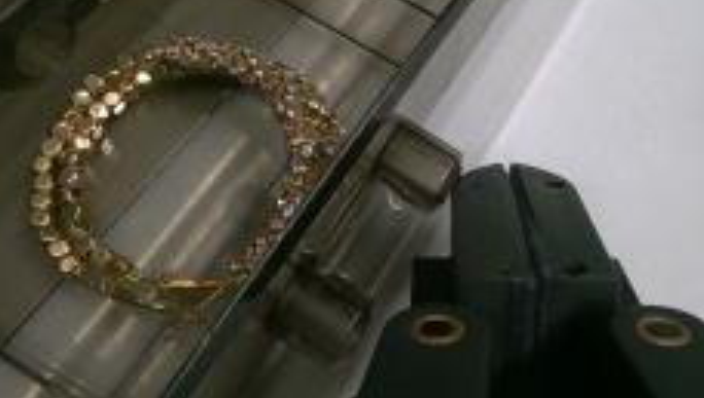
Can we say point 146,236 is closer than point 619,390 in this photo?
No

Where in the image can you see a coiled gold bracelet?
(174, 171)

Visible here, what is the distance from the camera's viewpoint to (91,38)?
0.125m

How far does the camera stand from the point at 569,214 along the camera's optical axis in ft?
0.270

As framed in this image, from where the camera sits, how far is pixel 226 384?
8.9 centimetres

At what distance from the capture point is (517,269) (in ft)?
0.234

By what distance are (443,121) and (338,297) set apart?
4.7 cm

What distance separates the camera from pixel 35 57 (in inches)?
2.48

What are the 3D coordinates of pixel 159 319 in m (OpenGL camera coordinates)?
(-0.028, -0.018, -0.107)

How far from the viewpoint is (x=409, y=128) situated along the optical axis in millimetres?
92

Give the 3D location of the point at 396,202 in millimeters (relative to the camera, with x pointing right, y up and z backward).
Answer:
(7, 0, -102)

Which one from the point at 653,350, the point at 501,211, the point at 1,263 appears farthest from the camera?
the point at 1,263

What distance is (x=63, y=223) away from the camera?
0.111 meters

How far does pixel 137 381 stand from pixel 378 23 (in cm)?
7.5

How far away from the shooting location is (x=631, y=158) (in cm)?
12.1

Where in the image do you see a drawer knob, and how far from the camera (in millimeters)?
(356, 229), 101 millimeters

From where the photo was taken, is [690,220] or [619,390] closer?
[619,390]

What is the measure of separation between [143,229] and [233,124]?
2.3 centimetres
